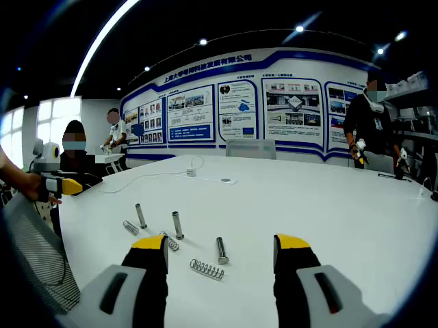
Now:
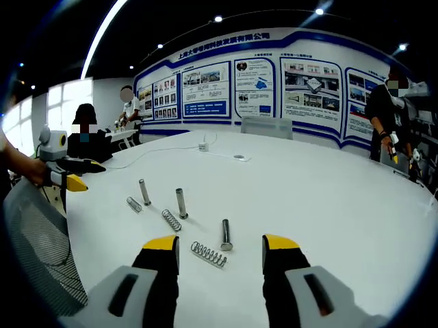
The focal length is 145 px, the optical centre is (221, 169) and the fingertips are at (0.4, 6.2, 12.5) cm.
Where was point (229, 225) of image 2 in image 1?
[223, 242]
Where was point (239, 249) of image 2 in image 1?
[236, 263]
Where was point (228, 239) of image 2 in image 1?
[224, 254]
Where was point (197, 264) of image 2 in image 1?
[196, 279]
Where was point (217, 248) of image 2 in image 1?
[215, 263]
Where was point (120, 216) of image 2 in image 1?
[118, 239]
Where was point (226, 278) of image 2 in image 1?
[224, 290]
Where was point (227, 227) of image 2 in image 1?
[222, 244]
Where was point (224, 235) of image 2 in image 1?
[220, 251]
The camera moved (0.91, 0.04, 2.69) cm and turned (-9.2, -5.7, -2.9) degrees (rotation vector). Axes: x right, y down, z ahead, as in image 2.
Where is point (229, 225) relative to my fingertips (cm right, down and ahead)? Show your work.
Match in image 1: (223, 242)
Lens distortion: too large to triangulate
Depth ≈ 23.2 cm
Right of the camera ≈ 1.3 cm
Down from the camera ≈ 9.5 cm
From the fingertips = (right, down, depth) - fingertips = (1.3, 9.5, 23.2) - (0.4, 6.2, 12.5) = (0.9, 3.3, 10.7) cm
Between the fingers? no
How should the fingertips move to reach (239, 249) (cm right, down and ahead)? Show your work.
Match in image 1: (236, 263)
Lens distortion: too large to triangulate
Depth ≈ 18.3 cm
Right of the camera ≈ 2.6 cm
Down from the camera ≈ 11.5 cm
From the fingertips = (right, down, depth) - fingertips = (2.6, 11.5, 18.3) - (0.4, 6.2, 12.5) = (2.2, 5.3, 5.8) cm
Between the fingers? no
